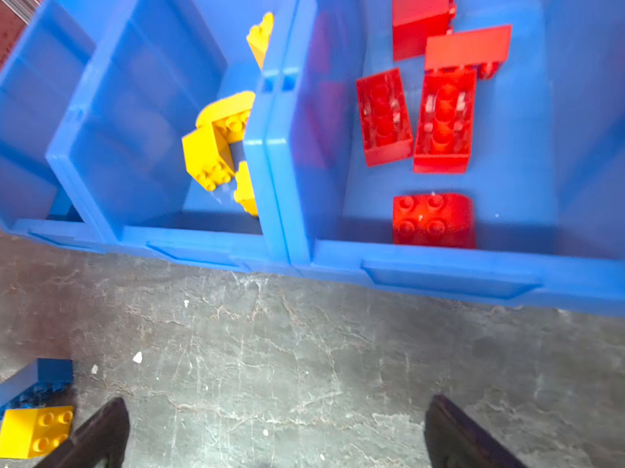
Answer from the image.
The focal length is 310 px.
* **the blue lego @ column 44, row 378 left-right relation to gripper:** left
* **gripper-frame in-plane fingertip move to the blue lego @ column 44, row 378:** left 188 millimeters; down 121 millimeters
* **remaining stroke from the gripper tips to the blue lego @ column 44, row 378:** 120 millimeters
